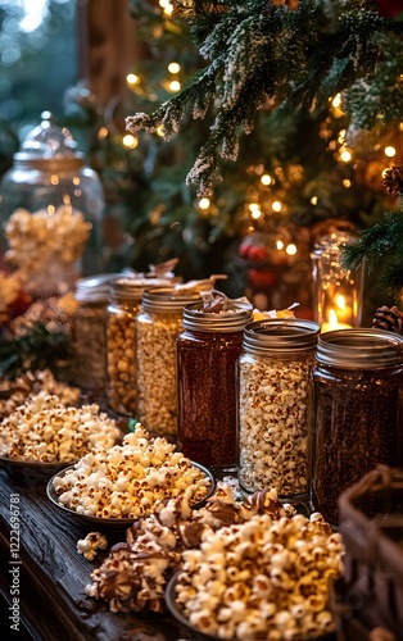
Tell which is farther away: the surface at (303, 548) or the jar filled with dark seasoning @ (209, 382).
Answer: jar filled with dark seasoning @ (209, 382)
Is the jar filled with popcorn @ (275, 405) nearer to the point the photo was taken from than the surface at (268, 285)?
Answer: yes
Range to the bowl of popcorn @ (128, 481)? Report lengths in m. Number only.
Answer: 1.29
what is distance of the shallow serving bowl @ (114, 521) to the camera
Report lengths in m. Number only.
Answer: 1.25
